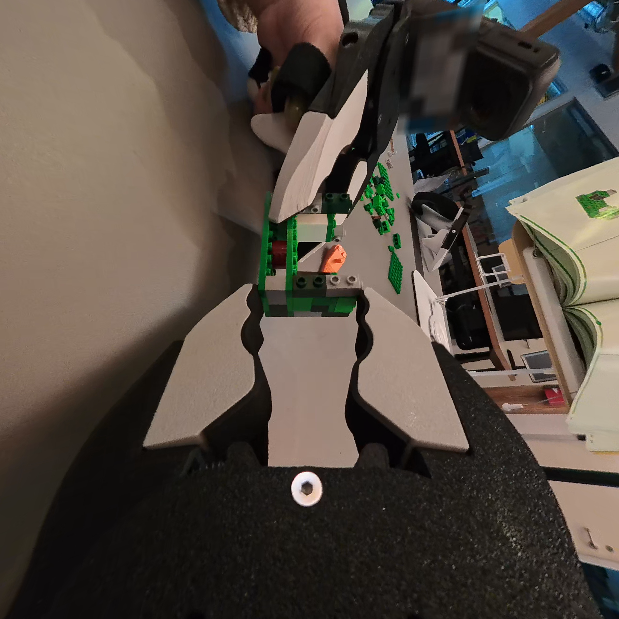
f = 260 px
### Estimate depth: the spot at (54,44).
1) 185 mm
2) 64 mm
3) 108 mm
3) 108 mm

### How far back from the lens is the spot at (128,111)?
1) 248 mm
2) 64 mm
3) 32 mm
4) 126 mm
4) 126 mm

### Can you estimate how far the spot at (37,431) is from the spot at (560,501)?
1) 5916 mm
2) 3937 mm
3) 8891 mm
2) 3937 mm

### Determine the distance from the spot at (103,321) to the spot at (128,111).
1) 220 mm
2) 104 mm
2) 104 mm

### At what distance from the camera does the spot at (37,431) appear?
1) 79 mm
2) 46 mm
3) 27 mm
1) 79 mm

